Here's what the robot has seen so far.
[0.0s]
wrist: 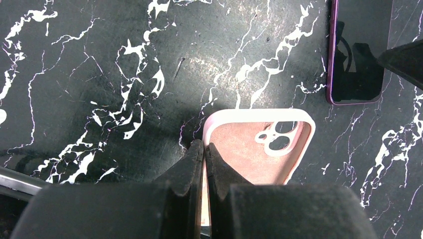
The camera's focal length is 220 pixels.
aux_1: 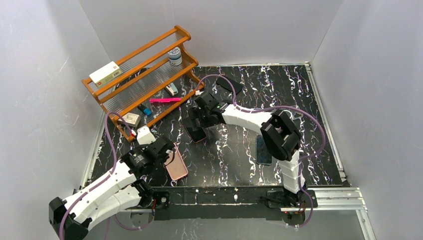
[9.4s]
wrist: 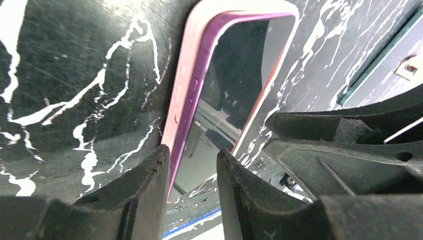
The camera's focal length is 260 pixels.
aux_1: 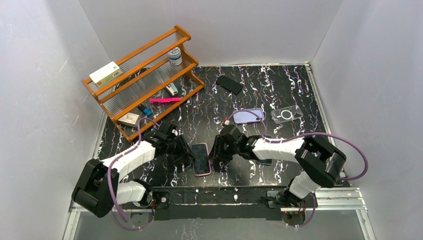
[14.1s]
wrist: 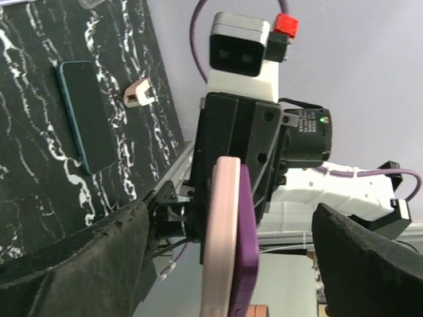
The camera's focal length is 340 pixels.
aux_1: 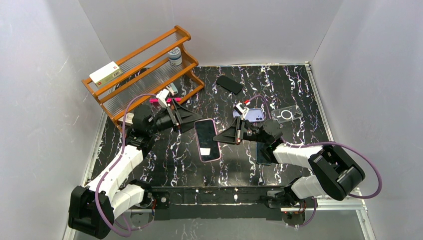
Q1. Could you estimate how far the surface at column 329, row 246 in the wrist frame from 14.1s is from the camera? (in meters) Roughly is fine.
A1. ~0.12 m.

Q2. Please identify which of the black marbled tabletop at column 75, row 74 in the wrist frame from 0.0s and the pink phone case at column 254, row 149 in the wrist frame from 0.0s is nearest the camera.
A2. The pink phone case.

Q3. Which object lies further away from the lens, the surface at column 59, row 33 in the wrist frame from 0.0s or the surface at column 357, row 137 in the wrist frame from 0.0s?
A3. The surface at column 357, row 137 in the wrist frame from 0.0s.

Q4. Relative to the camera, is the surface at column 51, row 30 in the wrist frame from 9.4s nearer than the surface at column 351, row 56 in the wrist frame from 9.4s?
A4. Yep.

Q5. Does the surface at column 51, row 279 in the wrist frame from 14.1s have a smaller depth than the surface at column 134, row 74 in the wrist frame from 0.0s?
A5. Yep.

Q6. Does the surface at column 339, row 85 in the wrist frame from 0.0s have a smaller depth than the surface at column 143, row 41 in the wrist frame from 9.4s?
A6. Nope.

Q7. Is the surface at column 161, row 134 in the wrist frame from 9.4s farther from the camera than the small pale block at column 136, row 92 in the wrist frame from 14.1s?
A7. Nope.

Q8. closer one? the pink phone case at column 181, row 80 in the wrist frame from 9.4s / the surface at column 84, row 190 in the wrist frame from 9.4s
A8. The pink phone case at column 181, row 80 in the wrist frame from 9.4s.

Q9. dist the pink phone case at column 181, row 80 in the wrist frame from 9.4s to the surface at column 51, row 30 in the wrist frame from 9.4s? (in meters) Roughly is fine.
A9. ~0.06 m.

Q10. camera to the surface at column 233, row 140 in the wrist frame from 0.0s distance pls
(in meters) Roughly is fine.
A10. ~0.16 m.

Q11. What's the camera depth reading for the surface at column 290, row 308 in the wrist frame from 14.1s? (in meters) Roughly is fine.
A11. ~2.76 m.

